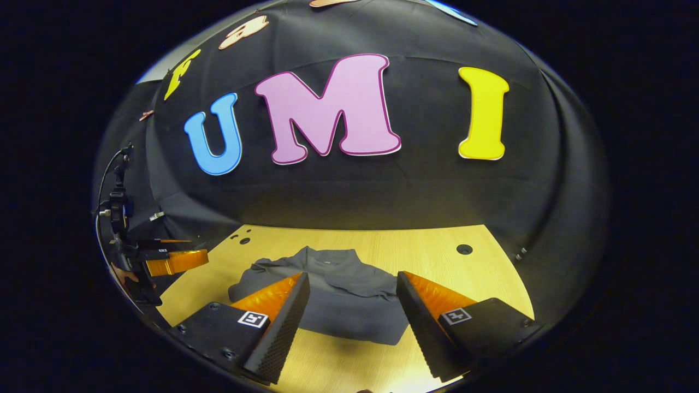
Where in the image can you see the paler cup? no paler cup in view
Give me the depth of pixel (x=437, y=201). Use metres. ~0.507 meters
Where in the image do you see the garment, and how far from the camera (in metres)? (x=338, y=305), 0.347 meters
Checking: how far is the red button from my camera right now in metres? not found
